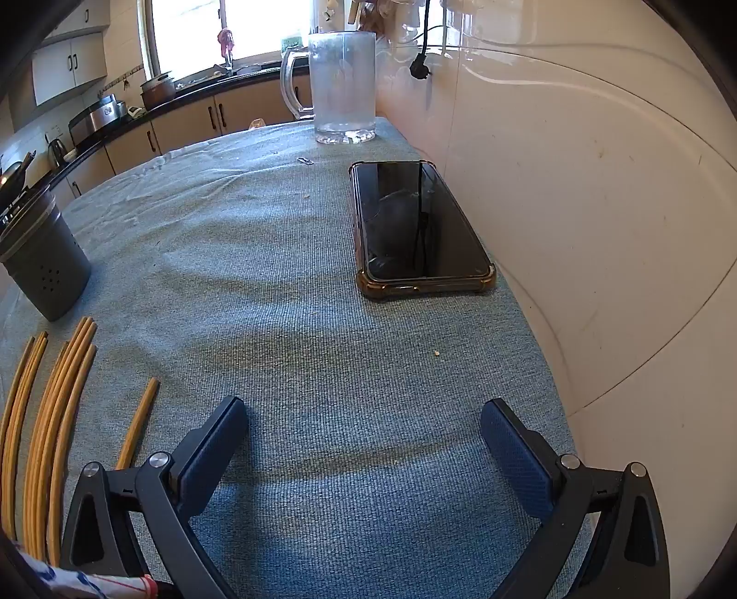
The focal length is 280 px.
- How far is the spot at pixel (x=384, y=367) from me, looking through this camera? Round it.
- ~13 centimetres
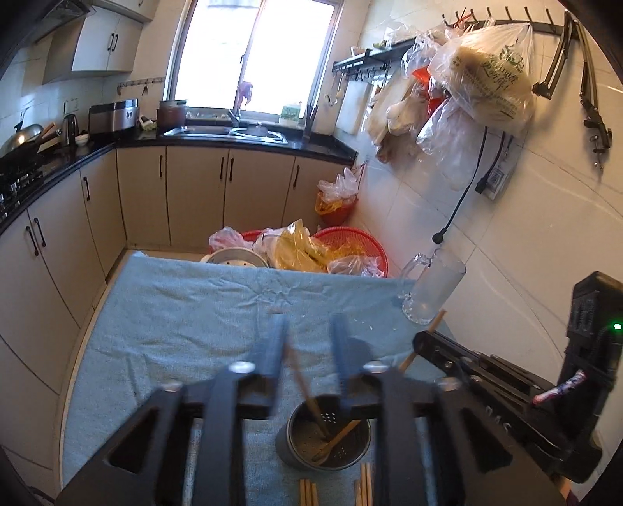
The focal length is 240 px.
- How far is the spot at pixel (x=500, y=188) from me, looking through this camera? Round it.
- ~44 centimetres
